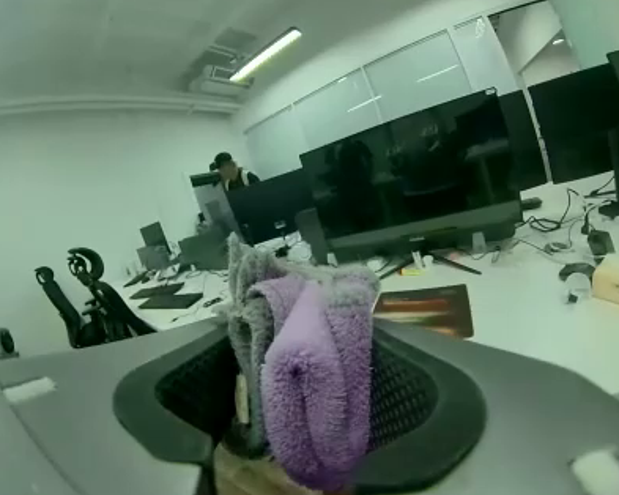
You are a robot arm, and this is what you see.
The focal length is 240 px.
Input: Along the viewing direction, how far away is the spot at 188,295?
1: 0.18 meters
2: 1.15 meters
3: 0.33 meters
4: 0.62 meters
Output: 2: 1.15 meters
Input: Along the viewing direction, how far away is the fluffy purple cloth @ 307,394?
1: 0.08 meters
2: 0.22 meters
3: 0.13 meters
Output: 1: 0.08 meters
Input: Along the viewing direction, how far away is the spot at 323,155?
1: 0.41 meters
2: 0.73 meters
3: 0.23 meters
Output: 2: 0.73 meters
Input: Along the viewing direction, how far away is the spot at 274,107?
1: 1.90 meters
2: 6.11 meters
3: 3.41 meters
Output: 3: 3.41 meters
